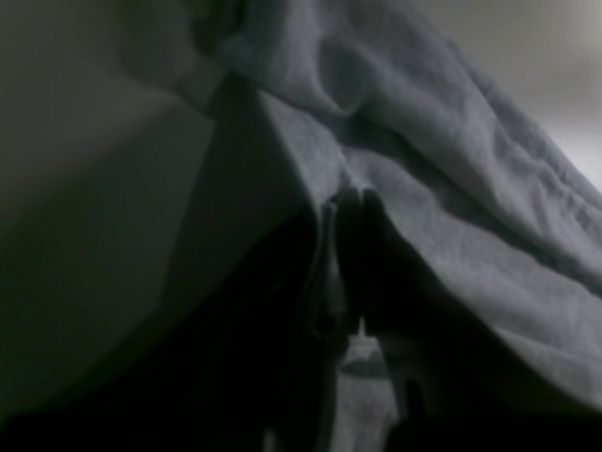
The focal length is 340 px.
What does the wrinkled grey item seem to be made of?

Soft woven or knitted fabric

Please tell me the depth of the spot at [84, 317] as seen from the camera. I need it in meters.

Roughly 0.083 m from the viewpoint.

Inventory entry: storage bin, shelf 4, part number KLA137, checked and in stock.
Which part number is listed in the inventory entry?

KLA137

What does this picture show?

A dim, blurry close-up of greyish folded material, with dark shapes at the bottom that may be part of a gripper.

